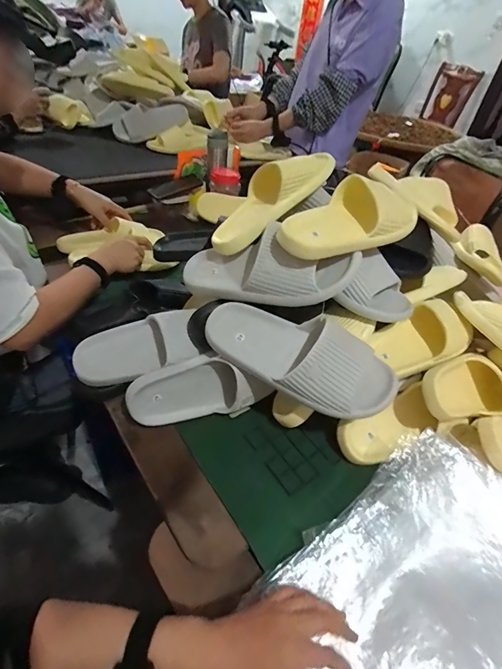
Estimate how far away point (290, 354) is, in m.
0.487
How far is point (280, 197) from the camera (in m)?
0.577
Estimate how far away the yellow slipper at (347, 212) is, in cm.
54.8
